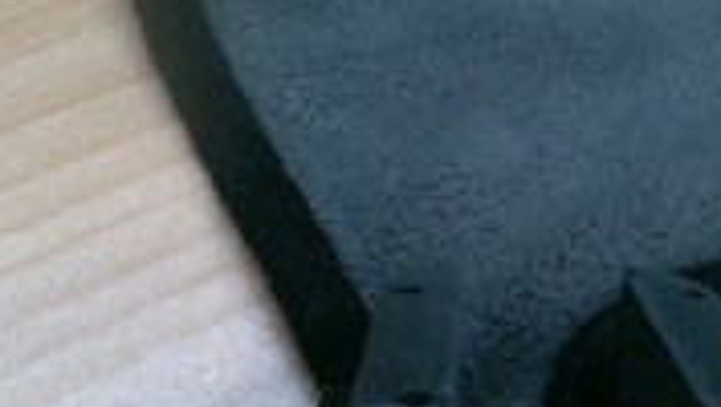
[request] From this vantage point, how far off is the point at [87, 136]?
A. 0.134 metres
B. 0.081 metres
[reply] A
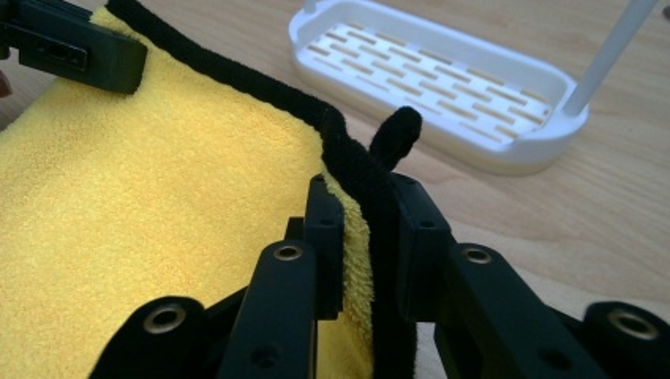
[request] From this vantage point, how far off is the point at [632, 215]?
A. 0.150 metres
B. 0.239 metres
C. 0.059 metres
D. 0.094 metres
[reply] A
